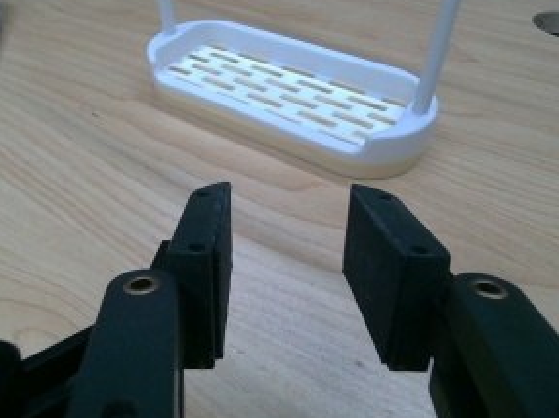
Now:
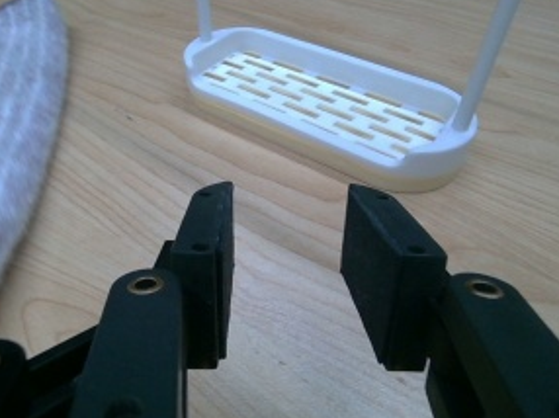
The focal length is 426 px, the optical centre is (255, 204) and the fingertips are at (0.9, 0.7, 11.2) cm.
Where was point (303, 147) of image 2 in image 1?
[268, 137]
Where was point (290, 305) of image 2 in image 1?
[252, 295]
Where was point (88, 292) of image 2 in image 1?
[48, 289]
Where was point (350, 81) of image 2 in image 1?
[316, 70]
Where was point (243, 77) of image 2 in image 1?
[208, 69]
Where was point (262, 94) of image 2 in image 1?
[227, 86]
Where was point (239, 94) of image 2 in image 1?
[204, 87]
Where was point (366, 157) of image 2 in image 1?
[329, 145]
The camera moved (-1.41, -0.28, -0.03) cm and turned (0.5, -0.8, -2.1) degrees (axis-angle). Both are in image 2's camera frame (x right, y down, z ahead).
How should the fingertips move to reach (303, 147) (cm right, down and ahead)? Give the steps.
Same point in image 1: (268, 137)
Lens distortion: small
Corrected for the turn = (268, 137) rotated by (-0.5, 0.8, 2.1) degrees = (276, 141)
Shift in x = 276 - 303 = -27 px
Pixels from centre = 276 - 255 = 21 px
Depth = (focal length · move right - pixels from centre · move ahead) / shift = (426 · (-1.41) - 21 · (-0.03)) / (-27) = (-600.66 - (-0.63)) / (-27) = -600.03 / (-27) = 22.2 cm
Right of the camera = (x - centre x) · depth / focal length = (303 - 255) · 22.2 / 426 = 2.5 cm
Down from the camera = (y - centre y) · depth / focal length = (147 - 204) · 22.2 / 426 = -3.0 cm
Offset = (right, down, depth) - fingertips = (2.5, -3.0, 22.2) - (0.9, 0.7, 11.2) = (1.6, -3.7, 11.0) cm
Is that point where the fingertips would close? no
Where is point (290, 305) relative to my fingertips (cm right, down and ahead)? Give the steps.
Same point in image 1: (252, 295)
Lens distortion: small
Corrected for the turn = (252, 295) rotated by (-0.5, 0.8, 2.1) degrees = (255, 299)
Shift in x = 255 - 290 = -35 px
Pixels from centre = 255 - 255 = 0 px
Depth = (focal length · move right - pixels from centre · move ahead) / shift = (426 · (-1.41) - 0 · (-0.03)) / (-35) = (-600.66 - 0) / (-35) = -600.66 / (-35) = 17.2 cm
Right of the camera = (x - centre x) · depth / focal length = (290 - 255) · 17.2 / 426 = 1.4 cm
Down from the camera = (y - centre y) · depth / focal length = (305 - 204) · 17.2 / 426 = 4.1 cm
Offset = (right, down, depth) - fingertips = (1.4, 4.1, 17.2) - (0.9, 0.7, 11.2) = (0.5, 3.4, 6.0) cm
Is that point where the fingertips would close? no
